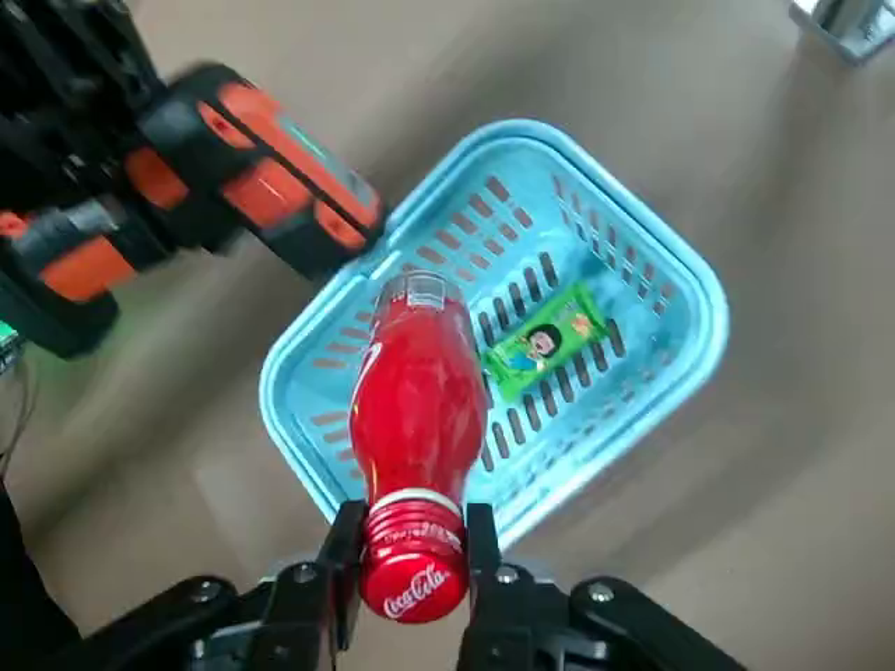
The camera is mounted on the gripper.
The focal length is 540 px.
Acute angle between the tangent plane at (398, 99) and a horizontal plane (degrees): 0
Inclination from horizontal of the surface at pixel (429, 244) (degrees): 83
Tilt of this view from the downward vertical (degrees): 21
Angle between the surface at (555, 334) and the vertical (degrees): 83
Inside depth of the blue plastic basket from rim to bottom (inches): 7.0
